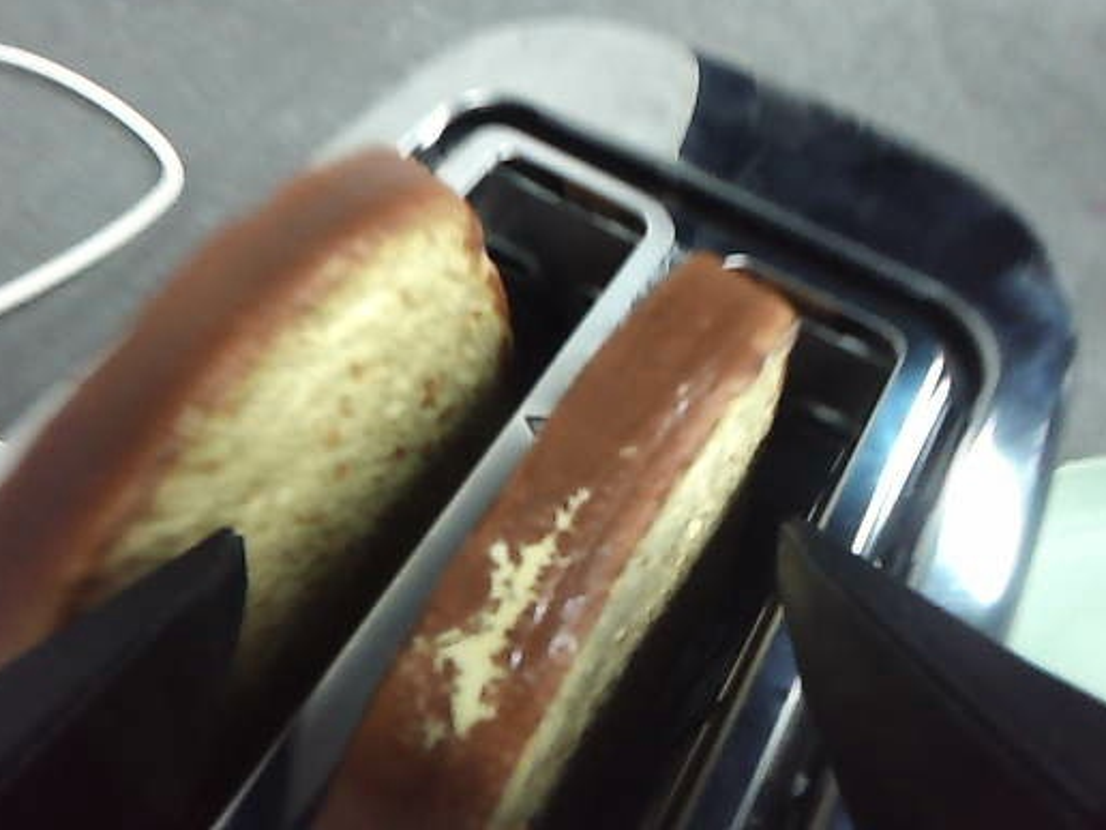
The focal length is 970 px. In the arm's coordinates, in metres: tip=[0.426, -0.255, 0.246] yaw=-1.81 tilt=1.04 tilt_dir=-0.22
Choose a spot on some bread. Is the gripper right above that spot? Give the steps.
Bread: at (599, 539)
Where the gripper would land: (523, 550)
Gap right in the image ≈ 0.010 m
Gap up in the image ≈ -0.002 m
Image right, in the arm's axes = (cos(yaw), sin(yaw)) = (cos(-1.81), sin(-1.81)) = (-0.237, -0.972)
Image up, in the arm's axes = (-sin(yaw), cos(yaw)) = (0.972, -0.237)
Move = gap right * image right + gap up * image up = 0.010 * (-0.237, -0.972) + (-0.002) * (0.972, -0.237) = (-0.004, -0.009) m
Target = tip + move = (0.426, -0.255) + (-0.004, -0.009) = (0.422, -0.264) m
Distance to move = sqrt((-0.004)^2 + (-0.009)^2) = 0.010 m
Lined up (within 0.02 m)? 0.010 < 0.02, so yes
